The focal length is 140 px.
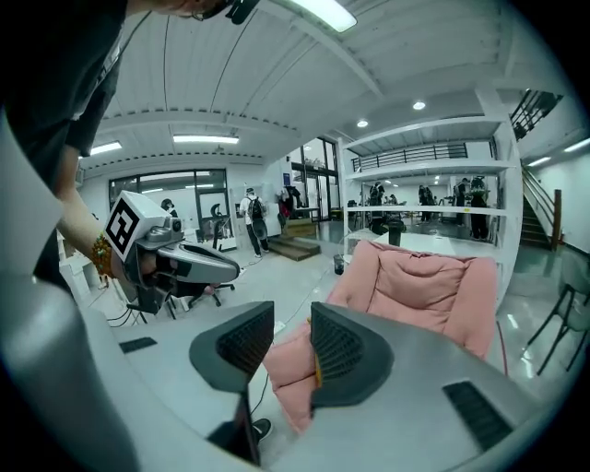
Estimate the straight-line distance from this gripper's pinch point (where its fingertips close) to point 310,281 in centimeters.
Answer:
205.5

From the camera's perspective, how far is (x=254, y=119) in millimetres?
2244

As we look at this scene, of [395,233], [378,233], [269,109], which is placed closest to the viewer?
[395,233]

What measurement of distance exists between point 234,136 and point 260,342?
3.151 meters

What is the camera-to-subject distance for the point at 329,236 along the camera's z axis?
11.723 ft

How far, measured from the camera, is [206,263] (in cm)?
15.4

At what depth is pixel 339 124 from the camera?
221.5 cm

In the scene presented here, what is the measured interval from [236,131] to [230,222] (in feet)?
8.591

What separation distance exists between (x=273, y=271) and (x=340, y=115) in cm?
320.1

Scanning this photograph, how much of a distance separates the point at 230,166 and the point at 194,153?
1.124 meters

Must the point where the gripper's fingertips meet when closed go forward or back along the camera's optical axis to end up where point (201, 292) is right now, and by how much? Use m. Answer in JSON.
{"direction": "forward", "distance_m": 0.068}

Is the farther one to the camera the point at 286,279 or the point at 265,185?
the point at 265,185

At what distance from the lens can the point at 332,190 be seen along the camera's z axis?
236.93 inches

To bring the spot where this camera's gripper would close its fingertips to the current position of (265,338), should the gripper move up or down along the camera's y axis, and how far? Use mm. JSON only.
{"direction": "down", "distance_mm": 26}

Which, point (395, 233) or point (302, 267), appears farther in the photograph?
point (302, 267)

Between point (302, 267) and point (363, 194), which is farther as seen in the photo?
point (302, 267)

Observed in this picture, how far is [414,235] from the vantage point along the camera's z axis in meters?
1.070

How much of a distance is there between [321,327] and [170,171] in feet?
16.708

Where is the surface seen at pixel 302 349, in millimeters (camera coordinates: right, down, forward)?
(29, 407, 410)

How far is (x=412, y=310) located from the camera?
0.441m

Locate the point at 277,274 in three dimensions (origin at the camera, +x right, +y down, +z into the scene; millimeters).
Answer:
(-290, 701, 2391)

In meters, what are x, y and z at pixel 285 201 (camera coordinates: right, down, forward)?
(-0.324, -1.162, 4.843)

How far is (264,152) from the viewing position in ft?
13.288

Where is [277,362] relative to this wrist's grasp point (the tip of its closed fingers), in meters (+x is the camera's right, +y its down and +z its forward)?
(-0.052, 0.383, 0.267)

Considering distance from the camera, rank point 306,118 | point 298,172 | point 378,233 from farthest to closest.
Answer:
point 298,172, point 306,118, point 378,233

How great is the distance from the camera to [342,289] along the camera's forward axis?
58.1cm

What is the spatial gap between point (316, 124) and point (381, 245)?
10.078 ft
